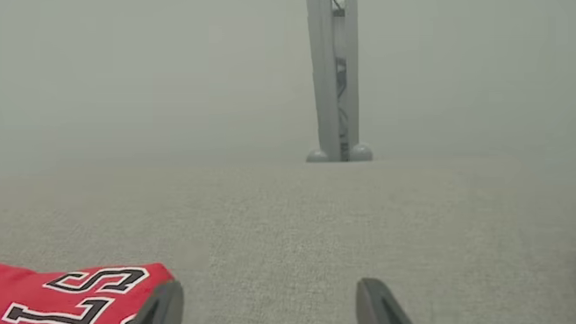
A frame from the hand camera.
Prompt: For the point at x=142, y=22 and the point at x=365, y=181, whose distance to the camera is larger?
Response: The point at x=142, y=22 lies farther out.

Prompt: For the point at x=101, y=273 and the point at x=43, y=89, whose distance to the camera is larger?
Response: The point at x=43, y=89 lies farther out.

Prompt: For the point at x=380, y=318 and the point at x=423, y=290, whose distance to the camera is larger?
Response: The point at x=423, y=290 lies farther out.

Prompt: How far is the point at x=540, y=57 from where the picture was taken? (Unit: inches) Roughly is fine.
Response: That's 26 inches.

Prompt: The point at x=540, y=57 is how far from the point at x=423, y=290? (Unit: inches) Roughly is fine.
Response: The distance is about 21 inches.

